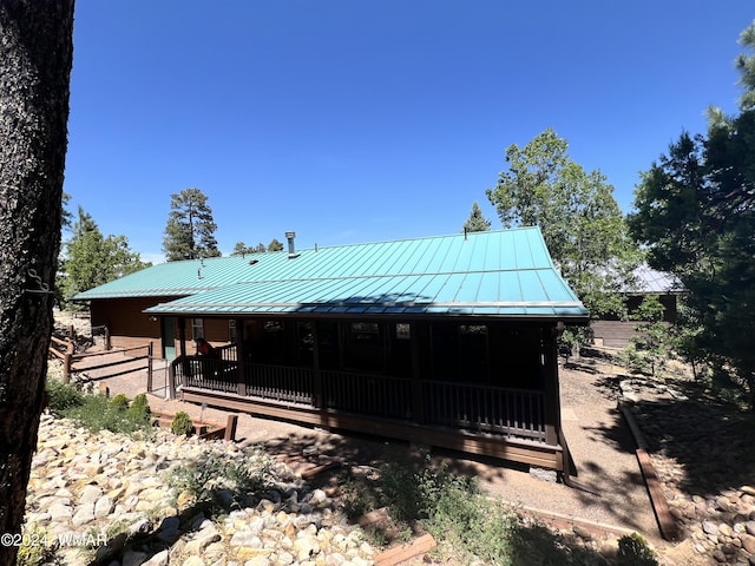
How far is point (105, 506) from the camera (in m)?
3.988
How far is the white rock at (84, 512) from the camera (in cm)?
385.7
